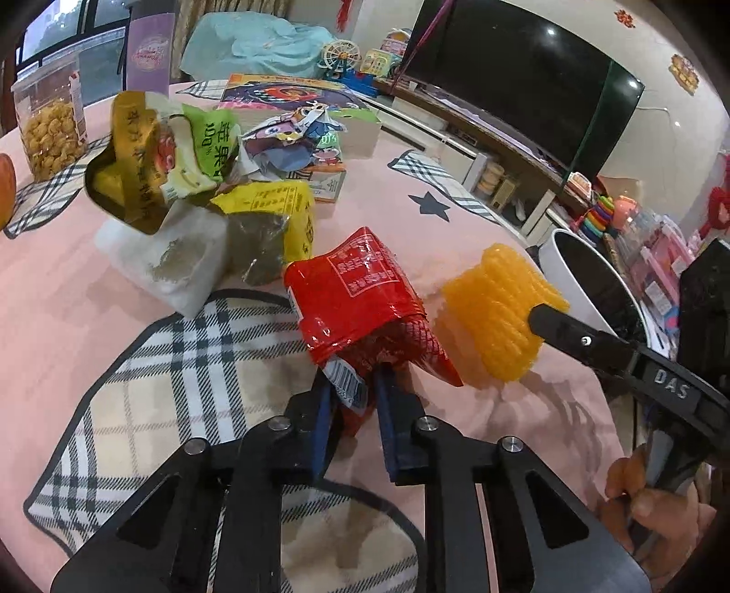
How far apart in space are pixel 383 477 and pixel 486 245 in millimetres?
214

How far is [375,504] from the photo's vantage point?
0.307ft

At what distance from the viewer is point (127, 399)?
90 mm

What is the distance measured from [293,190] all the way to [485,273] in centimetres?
11.2

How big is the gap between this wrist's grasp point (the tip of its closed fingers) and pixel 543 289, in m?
0.115

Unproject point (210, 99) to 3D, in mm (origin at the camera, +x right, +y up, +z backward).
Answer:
(-231, 330, -331)

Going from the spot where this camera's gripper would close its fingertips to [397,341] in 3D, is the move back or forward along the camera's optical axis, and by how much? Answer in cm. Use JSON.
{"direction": "back", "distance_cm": 2.8}

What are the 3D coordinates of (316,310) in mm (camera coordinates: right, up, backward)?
(-13, -4, -104)

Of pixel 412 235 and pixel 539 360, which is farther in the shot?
pixel 412 235

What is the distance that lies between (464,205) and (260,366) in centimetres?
26.1

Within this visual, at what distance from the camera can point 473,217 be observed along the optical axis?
264 millimetres

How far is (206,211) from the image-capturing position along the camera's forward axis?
120 mm

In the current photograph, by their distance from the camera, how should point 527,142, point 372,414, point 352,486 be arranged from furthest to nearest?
point 527,142 > point 372,414 > point 352,486

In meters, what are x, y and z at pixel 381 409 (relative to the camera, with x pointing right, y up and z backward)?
(0.010, -0.036, -0.088)

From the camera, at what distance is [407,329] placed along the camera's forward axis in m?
0.099

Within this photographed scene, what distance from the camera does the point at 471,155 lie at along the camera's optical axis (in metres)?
1.102

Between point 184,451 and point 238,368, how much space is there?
0.057 m

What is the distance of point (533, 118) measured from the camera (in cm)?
91.2

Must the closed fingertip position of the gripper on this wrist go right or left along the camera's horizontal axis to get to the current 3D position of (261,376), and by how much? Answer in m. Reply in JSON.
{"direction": "left", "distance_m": 0.039}

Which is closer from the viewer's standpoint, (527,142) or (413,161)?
(413,161)

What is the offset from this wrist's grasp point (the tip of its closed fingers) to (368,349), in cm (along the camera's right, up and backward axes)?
(0.7, 1.7, 2.6)

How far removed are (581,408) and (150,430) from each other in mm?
268

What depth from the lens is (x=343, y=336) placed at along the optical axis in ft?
0.319

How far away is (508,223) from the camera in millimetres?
1159

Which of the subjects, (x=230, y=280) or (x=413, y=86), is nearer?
(x=230, y=280)

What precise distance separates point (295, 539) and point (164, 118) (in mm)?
173

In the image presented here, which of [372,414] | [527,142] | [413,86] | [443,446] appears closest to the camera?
[443,446]
